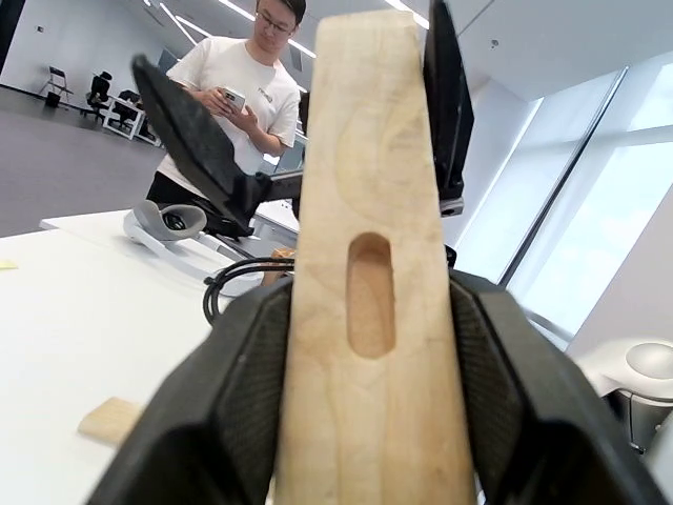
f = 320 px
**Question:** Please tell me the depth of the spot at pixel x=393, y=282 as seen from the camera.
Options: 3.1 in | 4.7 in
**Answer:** 3.1 in

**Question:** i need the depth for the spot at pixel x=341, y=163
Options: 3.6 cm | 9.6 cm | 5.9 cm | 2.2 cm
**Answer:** 9.6 cm

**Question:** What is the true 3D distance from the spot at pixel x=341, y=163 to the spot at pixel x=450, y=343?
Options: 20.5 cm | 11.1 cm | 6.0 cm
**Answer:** 6.0 cm

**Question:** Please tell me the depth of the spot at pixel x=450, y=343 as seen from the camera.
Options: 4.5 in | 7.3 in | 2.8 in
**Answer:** 2.8 in

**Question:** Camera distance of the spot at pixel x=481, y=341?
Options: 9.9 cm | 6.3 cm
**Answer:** 6.3 cm

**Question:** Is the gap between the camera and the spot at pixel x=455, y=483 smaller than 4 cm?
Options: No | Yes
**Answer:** No

